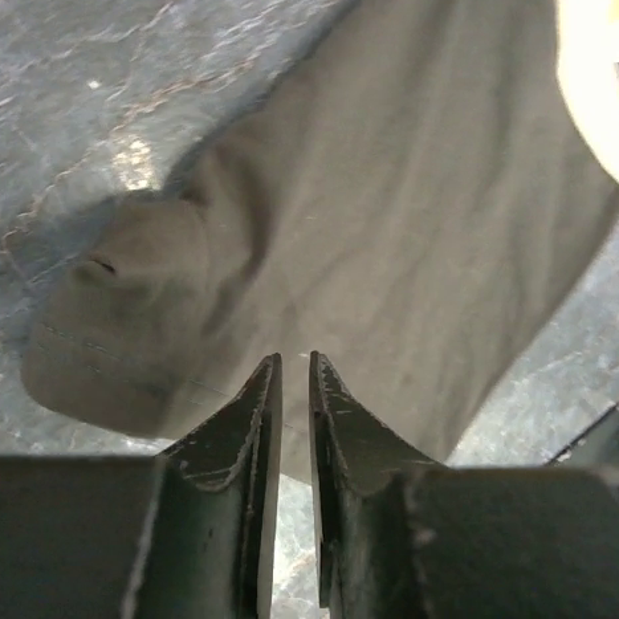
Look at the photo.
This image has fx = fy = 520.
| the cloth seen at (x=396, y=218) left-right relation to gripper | right |
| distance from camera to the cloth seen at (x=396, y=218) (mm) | 190 |
